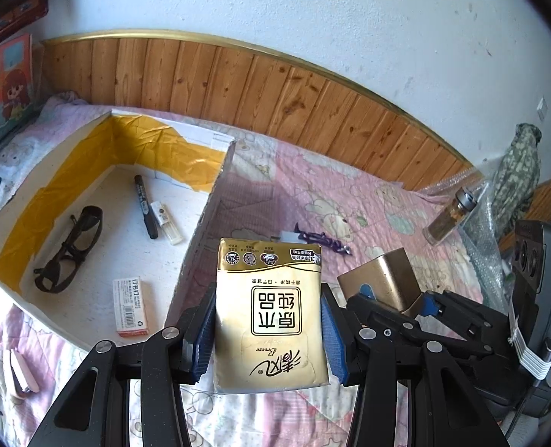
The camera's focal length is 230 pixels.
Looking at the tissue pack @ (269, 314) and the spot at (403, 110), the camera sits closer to the tissue pack @ (269, 314).
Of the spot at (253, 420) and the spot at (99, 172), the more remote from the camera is the spot at (99, 172).
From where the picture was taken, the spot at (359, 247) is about 43.2 cm away.
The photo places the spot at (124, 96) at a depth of 47.4 cm.
